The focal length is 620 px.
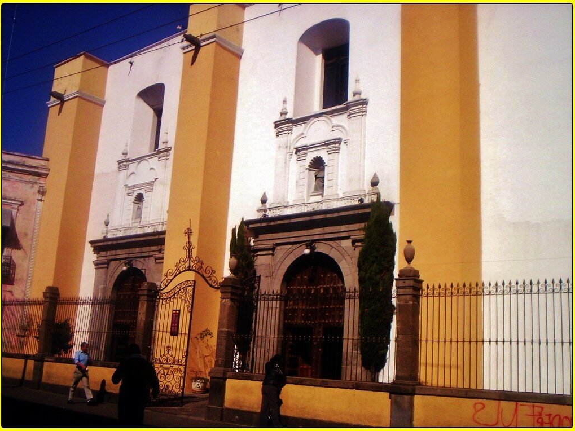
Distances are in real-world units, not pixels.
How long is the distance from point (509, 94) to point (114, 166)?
1282 cm

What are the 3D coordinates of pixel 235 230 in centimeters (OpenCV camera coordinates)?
(-132, 38, 1586)

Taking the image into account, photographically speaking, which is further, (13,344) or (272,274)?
(13,344)

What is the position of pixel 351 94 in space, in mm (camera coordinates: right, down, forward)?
(1526, -2898, 14907)

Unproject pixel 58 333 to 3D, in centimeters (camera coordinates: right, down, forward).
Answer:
(-653, 336, 1778)

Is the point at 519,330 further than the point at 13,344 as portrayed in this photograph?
No

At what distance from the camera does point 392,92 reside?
14095mm

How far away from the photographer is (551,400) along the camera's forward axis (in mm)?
8478

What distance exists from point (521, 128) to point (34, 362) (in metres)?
13.0

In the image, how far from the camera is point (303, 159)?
15516 mm

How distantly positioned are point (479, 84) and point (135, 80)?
38.9 ft

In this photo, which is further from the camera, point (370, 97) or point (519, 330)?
point (370, 97)

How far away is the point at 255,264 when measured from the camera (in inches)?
608

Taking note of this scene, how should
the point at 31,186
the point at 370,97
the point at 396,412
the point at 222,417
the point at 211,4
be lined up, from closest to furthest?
the point at 396,412 < the point at 222,417 < the point at 370,97 < the point at 211,4 < the point at 31,186

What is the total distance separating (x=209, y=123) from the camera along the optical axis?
1645cm

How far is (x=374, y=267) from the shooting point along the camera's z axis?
12.7 m

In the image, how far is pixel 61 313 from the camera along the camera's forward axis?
1875cm

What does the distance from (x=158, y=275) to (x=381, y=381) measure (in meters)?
7.86

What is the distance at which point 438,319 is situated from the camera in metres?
11.4

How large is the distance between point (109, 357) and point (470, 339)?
35.5 ft

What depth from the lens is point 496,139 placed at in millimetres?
12604

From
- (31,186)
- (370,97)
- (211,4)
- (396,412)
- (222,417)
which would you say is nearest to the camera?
(396,412)

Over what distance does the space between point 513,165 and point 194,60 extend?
9.44 metres
